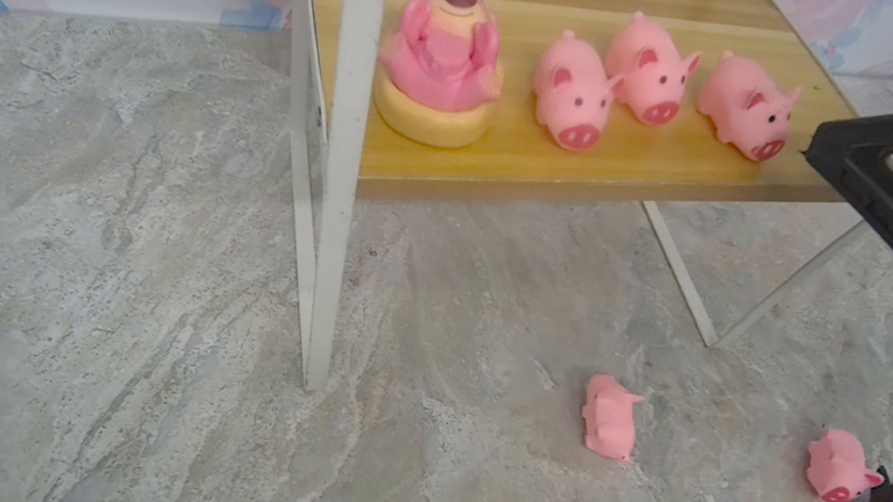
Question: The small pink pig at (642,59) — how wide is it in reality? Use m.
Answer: The small pink pig at (642,59): about 0.041 meters.

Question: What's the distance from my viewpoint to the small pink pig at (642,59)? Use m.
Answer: I'd estimate 0.268 meters.

